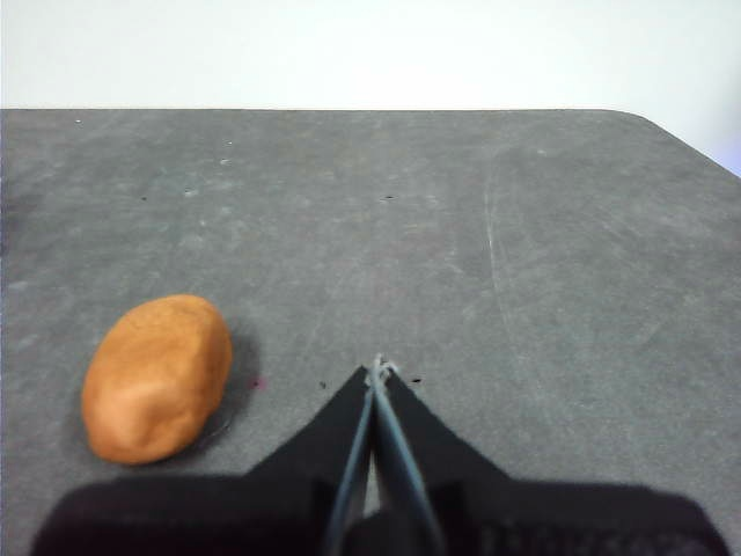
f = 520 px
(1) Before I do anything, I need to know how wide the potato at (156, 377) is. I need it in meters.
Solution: 0.062 meters
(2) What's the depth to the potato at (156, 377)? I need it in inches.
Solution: 8.9 inches
